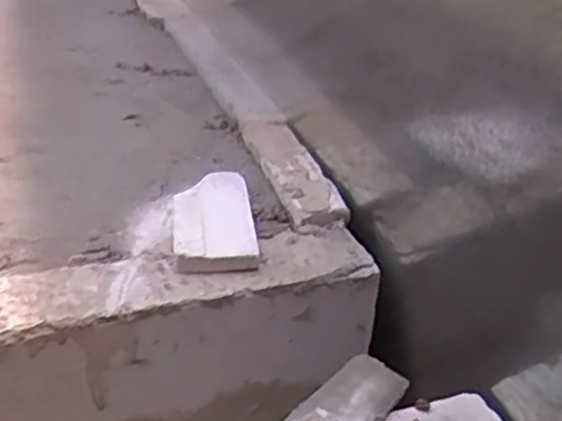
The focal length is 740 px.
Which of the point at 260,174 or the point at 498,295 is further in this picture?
the point at 260,174

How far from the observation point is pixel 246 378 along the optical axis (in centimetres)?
90.1

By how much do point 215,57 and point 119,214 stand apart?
0.59 metres

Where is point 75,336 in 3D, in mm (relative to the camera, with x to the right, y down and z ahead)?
(-217, 132, 785)

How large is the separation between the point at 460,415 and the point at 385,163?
0.33 m

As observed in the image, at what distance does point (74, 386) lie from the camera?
2.683 feet

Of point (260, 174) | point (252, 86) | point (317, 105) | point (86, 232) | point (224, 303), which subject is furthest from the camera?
point (252, 86)

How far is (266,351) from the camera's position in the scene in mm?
895

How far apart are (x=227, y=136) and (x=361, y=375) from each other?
0.54 m

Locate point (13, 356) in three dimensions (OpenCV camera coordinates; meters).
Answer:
(-0.279, 0.152, 0.777)

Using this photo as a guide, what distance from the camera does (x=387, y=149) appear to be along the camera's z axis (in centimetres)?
91.0

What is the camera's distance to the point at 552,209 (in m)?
0.59

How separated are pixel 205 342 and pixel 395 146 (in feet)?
1.05

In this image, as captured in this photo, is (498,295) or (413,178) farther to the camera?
(413,178)

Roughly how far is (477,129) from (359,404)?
0.913ft

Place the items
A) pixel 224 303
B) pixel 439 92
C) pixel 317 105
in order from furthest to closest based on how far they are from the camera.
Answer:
pixel 317 105 → pixel 224 303 → pixel 439 92

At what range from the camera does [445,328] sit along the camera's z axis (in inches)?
34.32

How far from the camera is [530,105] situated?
529mm

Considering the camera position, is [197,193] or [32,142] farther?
[32,142]

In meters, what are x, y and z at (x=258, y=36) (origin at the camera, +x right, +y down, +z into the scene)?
(-0.044, -0.343, 1.461)

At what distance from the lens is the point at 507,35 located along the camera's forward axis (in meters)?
0.55

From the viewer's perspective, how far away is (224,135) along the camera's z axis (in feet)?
3.83

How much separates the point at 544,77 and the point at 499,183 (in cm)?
13.2
